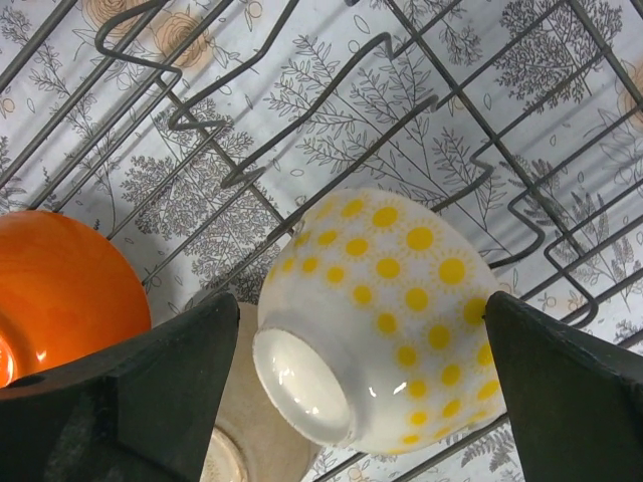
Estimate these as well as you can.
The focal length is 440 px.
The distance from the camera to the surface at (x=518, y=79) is 21 cm.
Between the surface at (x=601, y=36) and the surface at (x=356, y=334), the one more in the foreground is the surface at (x=356, y=334).
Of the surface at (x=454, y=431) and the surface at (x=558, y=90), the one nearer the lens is the surface at (x=454, y=431).
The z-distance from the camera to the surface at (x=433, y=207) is 24 cm.
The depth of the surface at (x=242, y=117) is 25 cm.
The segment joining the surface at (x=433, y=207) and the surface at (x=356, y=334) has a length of 12 cm.
